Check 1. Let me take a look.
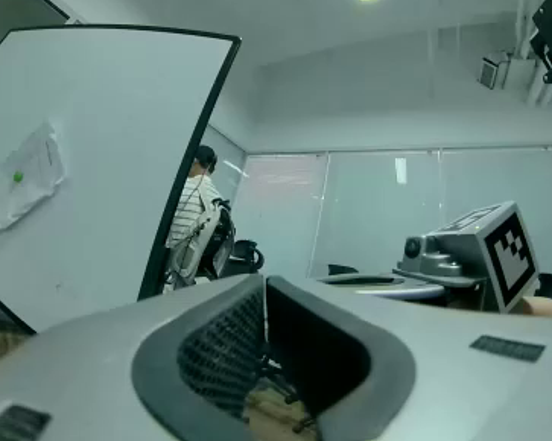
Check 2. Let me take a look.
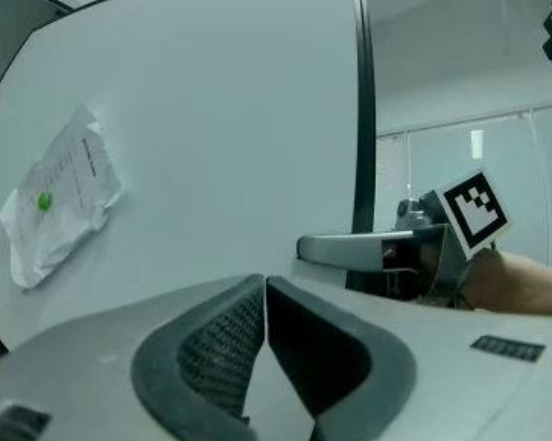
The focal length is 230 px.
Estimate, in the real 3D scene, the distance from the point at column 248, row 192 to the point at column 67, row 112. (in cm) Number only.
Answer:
37
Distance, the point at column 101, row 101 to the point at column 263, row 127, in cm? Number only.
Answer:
28
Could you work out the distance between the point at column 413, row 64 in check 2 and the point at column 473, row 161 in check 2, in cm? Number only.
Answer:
117
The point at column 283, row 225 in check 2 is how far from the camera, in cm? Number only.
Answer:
22
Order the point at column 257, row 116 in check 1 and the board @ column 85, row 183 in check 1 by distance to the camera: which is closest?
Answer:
board @ column 85, row 183 in check 1
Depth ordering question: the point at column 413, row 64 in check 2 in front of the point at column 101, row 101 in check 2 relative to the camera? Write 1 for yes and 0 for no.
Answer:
0
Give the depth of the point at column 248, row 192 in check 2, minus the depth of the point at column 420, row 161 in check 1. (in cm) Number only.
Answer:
-169
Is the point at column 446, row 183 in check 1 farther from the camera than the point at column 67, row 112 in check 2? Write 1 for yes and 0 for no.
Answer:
1
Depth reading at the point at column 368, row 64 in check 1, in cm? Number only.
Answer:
220
